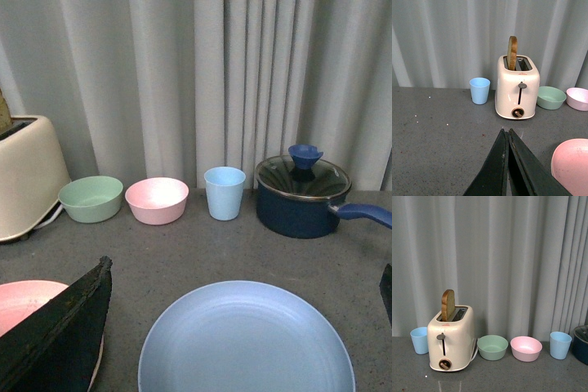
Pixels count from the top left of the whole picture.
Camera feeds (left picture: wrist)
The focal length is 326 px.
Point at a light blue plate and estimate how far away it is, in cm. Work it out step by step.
Location: (246, 343)
Edge pixels: (147, 336), (338, 336)
Size in pixels = 338 - 147 = 191 px
True size: about 21.4 cm
Depth = focal length * true size / size in pixels = 326 * 21.4 / 191 = 36.5 cm
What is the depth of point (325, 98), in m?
0.627
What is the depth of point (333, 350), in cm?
35.9
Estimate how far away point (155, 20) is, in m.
0.533
